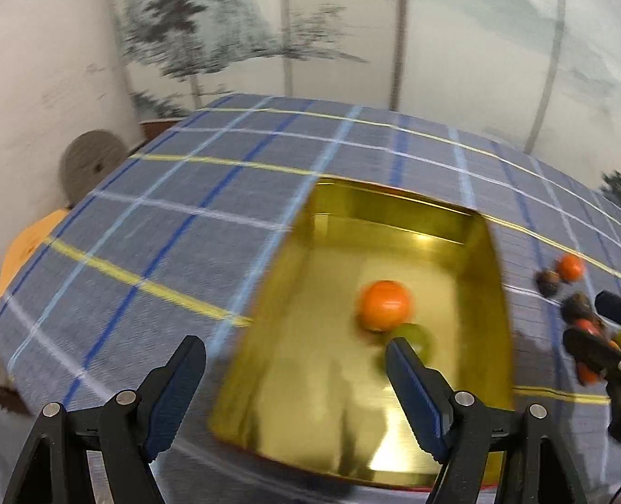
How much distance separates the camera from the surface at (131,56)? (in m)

1.038 m.

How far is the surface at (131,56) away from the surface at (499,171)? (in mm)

1711 mm.

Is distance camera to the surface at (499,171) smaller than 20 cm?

No.

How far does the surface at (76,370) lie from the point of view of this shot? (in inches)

6.7 in.

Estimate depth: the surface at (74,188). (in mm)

1057 mm.

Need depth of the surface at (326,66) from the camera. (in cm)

87.8 cm.

